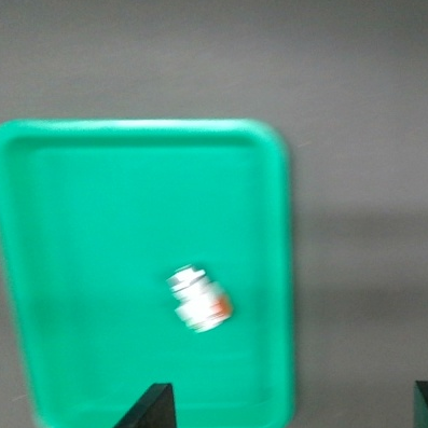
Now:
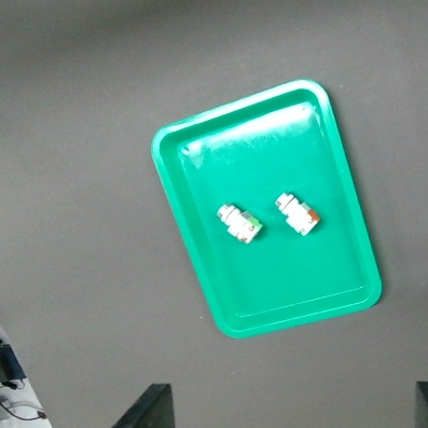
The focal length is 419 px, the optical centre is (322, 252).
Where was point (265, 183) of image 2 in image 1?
[164, 243]
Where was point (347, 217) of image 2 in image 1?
[267, 315]
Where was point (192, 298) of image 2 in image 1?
[11, 370]
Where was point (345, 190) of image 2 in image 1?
[274, 287]
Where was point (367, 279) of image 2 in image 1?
[273, 400]
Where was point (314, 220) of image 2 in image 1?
[223, 314]
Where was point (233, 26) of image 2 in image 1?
[168, 7]
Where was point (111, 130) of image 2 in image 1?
out of view
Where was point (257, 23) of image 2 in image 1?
[206, 16]
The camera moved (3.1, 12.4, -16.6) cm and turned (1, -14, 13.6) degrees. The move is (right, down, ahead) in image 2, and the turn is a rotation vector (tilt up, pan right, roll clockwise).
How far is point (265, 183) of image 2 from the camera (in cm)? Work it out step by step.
Match in image 1: (164, 243)
Lens distortion: small
Corrected for the turn = (164, 243) rotated by (-1, 14, -13.6) degrees = (275, 274)
Shift in y = 274 - 183 = 91 px
Pixels from centre = 274 - 252 = 22 px
Depth = (focal length * move down - pixels from centre * move ahead) / shift = (419 * 12.4 - 22 * (-16.6)) / 91 = (5195.6 - (-365.2)) / 91 = 5560.8 / 91 = 61.1 cm
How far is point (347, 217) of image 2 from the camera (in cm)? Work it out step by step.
Match in image 1: (267, 315)
Lens distortion: small
Corrected for the turn = (267, 315) rotated by (-1, 14, -13.6) degrees = (386, 322)
Shift in y = 322 - 217 = 105 px
Pixels from centre = 322 - 252 = 70 px
Depth = (focal length * move down - pixels from centre * move ahead) / shift = (419 * 12.4 - 70 * (-16.6)) / 105 = (5195.6 - (-1162)) / 105 = 6357.6 / 105 = 60.5 cm
